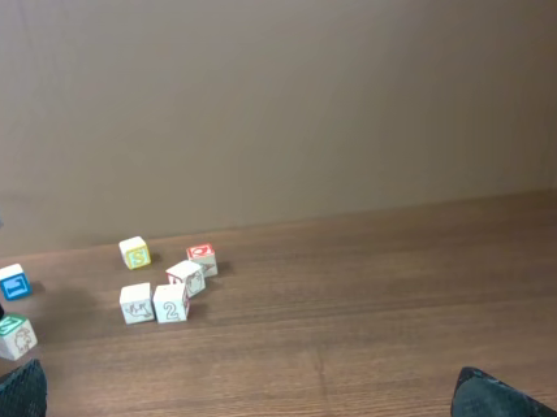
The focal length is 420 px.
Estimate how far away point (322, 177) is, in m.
0.626
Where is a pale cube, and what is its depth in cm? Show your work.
Pixel: (171, 299)
Edge pixels: (170, 285), (173, 321)
Size in the image = sqrt((173 - 170)^2 + (321 - 285)^2) = 36 px
Real size ≈ 3.8 cm
Depth = focal length * real size / size in the image = 420 * 3.8 / 36 = 44.3 cm
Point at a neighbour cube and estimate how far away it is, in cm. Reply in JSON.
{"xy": [12, 338], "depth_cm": 40.7}
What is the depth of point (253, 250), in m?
0.572
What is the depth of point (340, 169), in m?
0.622
